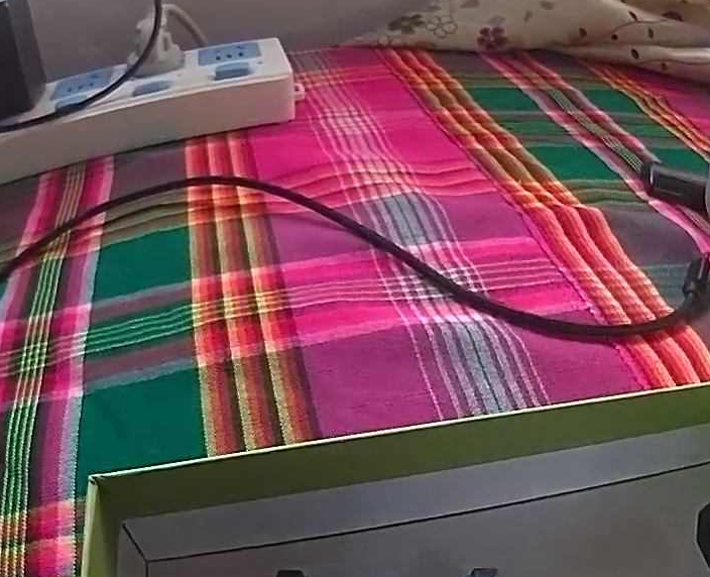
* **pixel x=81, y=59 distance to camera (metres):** 0.406
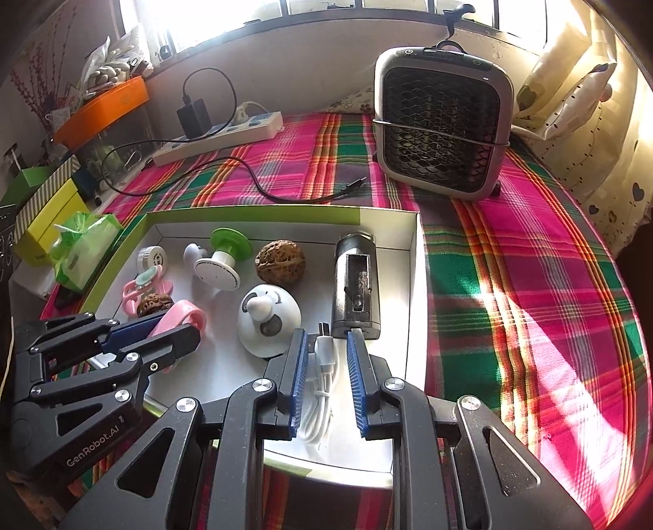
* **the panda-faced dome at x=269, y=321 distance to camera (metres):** 0.126
